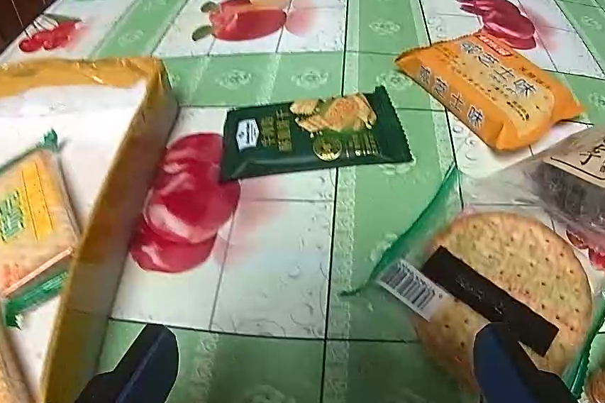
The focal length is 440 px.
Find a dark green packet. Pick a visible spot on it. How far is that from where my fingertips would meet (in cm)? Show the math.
Where the fingertips would meet: pixel (323, 324), depth ≈ 13.1 cm
Dark green packet: pixel (352, 130), depth ≈ 21.4 cm
Forward = object depth - fingertip depth = 21.4 - 13.1 = 8.3 cm
Right of the fingertips ≈ 1.4 cm
Down from the fingertips ≈ -7.4 cm
Distance = sqrt(forward^2 + right^2 + down^2) = sqrt(8.3^2 + 1.4^2 + (-7.4)^2) = 11.2 cm
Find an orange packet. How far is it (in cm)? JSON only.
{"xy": [506, 98], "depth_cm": 21.3}
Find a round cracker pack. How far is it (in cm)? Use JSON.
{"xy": [509, 248], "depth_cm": 16.2}
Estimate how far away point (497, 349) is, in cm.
9.5
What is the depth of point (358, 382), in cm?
14.8
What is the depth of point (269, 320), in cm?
16.4
